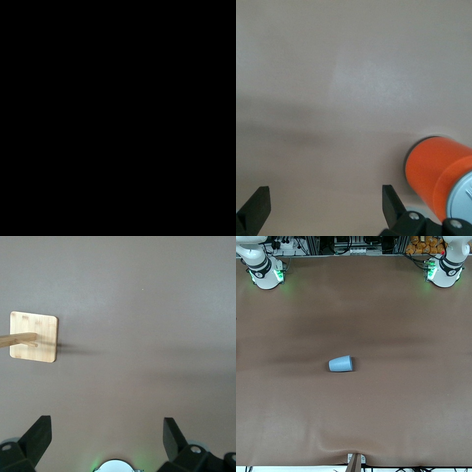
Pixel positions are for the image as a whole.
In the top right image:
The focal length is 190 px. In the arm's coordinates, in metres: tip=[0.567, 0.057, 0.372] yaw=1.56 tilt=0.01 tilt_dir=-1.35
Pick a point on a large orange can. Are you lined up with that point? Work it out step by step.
Large orange can: pixel (440, 172)
Spot straight below the gripper: (335, 124)
Offset right in the picture: about 0.220 m
Offset up in the picture: about -0.082 m
Picture right, in the arm's axes = (cos(yaw), sin(yaw)) = (cos(1.56), sin(1.56)) = (0.011, 1.000)
Picture up, in the arm's axes = (-sin(yaw), cos(yaw)) = (-1.000, 0.011)
Move = offset right * picture right + offset up * picture up = 0.220 * (0.011, 1.000) + (-0.082) * (-1.000, 0.011) = (0.084, 0.219) m
Goal = tip + move = (0.567, 0.057) + (0.084, 0.219) = (0.651, 0.276) m
Distance to move = sqrt(0.084^2 + 0.219^2) = 0.235 m
Lined up (within 0.02 m)? 0.235 >= 0.02, so no
